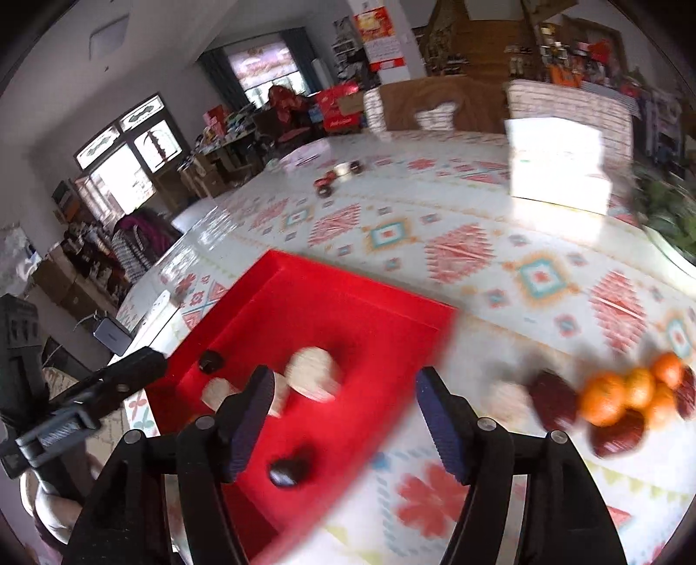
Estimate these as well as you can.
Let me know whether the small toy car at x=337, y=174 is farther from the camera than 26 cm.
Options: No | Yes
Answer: Yes
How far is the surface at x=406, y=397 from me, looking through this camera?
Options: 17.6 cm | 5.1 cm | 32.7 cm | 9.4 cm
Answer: 17.6 cm
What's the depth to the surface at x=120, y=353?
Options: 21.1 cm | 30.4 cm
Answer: 30.4 cm
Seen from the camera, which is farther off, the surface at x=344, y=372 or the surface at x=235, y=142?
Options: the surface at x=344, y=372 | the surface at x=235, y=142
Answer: the surface at x=235, y=142
